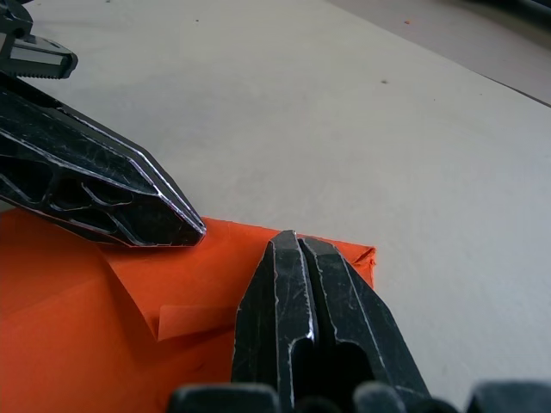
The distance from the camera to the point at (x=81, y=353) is 3.4 inches.
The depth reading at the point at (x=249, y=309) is 2.6 inches.
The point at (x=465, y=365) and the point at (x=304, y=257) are 2.1 inches apart.
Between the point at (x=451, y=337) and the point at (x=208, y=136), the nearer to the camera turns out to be the point at (x=451, y=337).
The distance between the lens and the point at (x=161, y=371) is 3.3 inches.
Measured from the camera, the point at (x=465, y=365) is 3.5 inches away.
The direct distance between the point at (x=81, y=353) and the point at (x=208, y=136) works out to 3.6 inches.
